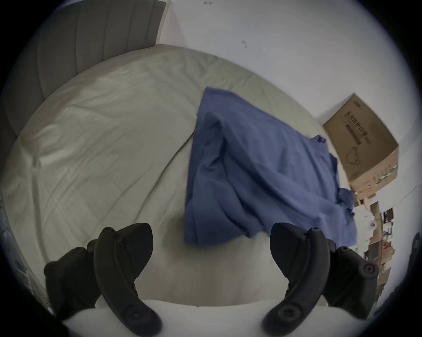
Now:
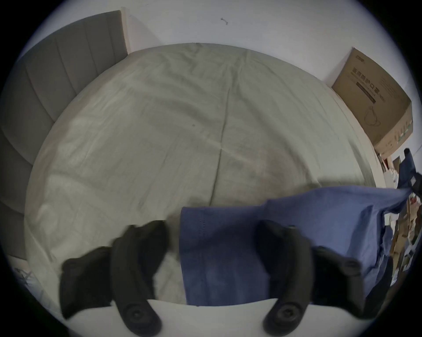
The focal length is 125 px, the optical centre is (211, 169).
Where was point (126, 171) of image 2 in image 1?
[137, 116]
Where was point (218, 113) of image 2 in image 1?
[207, 105]
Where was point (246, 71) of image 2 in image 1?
[241, 88]
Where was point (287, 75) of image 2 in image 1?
[277, 101]
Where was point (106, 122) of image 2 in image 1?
[129, 87]
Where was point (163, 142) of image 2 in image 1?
[167, 109]
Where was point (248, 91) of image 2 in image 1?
[235, 101]
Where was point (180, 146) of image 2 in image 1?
[177, 114]
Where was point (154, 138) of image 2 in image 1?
[162, 106]
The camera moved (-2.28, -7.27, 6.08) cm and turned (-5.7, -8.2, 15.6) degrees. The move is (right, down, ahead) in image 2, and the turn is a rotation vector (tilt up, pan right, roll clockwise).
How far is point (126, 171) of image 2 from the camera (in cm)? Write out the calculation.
In image 1: (137, 116)
Lens distortion: too large to triangulate
Depth ≈ 11.6 cm
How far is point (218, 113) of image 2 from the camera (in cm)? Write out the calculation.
In image 1: (207, 105)
Lens distortion: too large to triangulate
Depth ≈ 16.2 cm
